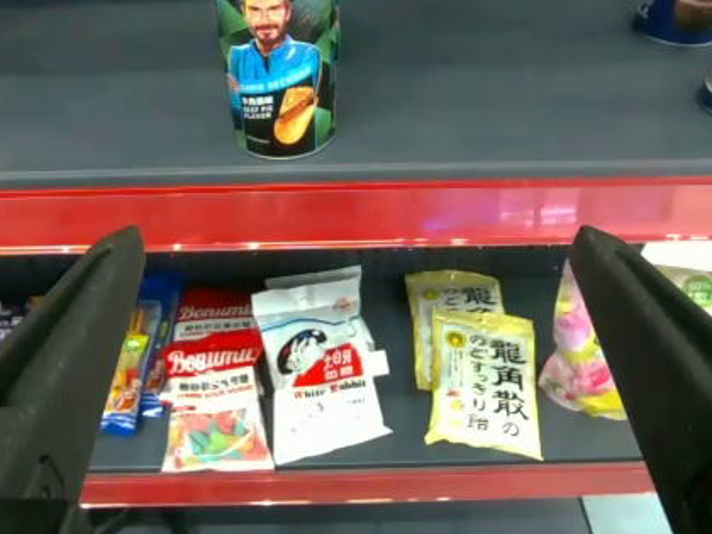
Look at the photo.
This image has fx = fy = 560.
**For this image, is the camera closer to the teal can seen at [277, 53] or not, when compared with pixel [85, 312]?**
No.

